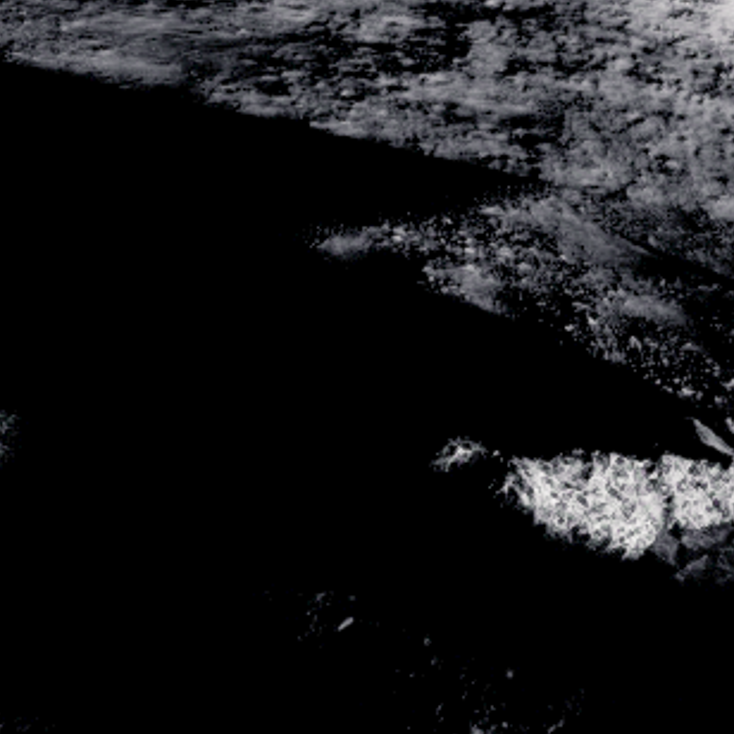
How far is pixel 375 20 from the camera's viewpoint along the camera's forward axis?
41.1ft

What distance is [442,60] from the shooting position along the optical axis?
39.8 feet

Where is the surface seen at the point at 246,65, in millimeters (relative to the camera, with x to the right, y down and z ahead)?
(-1284, -3377, 9591)

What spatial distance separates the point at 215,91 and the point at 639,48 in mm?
10425

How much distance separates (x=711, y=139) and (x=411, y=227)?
30.9 ft

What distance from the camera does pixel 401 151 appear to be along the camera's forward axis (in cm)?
890

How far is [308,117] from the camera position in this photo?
8897 millimetres

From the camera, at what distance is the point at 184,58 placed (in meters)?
9.24

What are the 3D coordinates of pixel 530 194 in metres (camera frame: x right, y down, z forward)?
(1.82, -1.81, 8.38)

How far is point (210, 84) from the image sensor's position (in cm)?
885

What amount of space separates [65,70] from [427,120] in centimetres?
403

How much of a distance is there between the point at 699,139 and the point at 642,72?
251cm

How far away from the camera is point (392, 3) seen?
13.3 metres

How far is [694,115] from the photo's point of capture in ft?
44.7

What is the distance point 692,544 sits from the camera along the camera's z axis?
221 centimetres

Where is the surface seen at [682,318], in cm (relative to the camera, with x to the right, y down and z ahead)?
(275, -40, 639)
